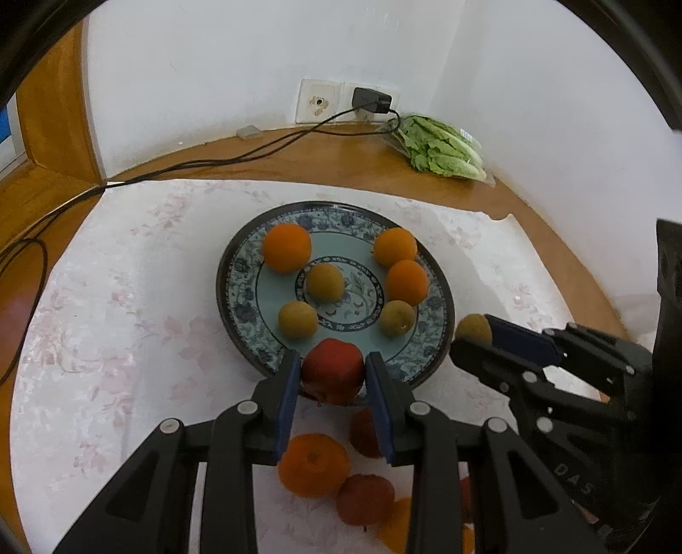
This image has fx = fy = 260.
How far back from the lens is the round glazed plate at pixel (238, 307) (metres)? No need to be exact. 0.16 metres
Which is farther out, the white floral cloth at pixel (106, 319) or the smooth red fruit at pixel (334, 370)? the white floral cloth
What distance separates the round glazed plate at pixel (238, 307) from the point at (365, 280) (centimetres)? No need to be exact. 10 centimetres
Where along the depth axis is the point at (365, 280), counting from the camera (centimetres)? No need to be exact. 21 centimetres
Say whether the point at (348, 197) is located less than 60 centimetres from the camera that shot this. yes
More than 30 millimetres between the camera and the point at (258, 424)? yes
